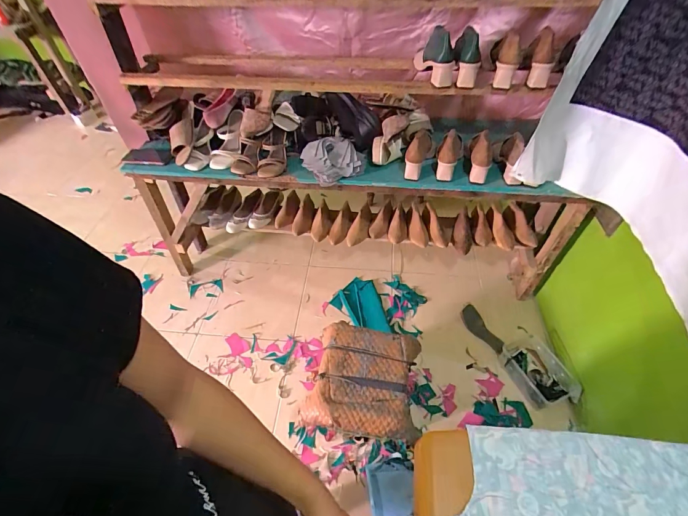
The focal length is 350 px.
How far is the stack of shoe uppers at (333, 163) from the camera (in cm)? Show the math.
Opposite edges: (300, 159), (366, 159)
Actual size ≈ 21.6 cm
Apparent size = 366 - 300 = 66 px
Distance = focal length * actual size / apparent size = 350 * 21.6 / 66 = 114.5 cm
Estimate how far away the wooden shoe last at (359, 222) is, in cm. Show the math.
Opposite edges: (369, 205), (349, 246)
Actual size ≈ 19.9 cm
Apparent size = sqrt((369 - 349)^2 + (246 - 205)^2) = 46 px
Distance = focal length * actual size / apparent size = 350 * 19.9 / 46 = 151.4 cm
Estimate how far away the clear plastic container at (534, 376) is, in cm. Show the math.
Opposite edges: (522, 337), (576, 403)
Actual size ≈ 31.5 cm
Apparent size = sqrt((576 - 522)^2 + (403 - 337)^2) = 85 px
Distance = focal length * actual size / apparent size = 350 * 31.5 / 85 = 129.7 cm
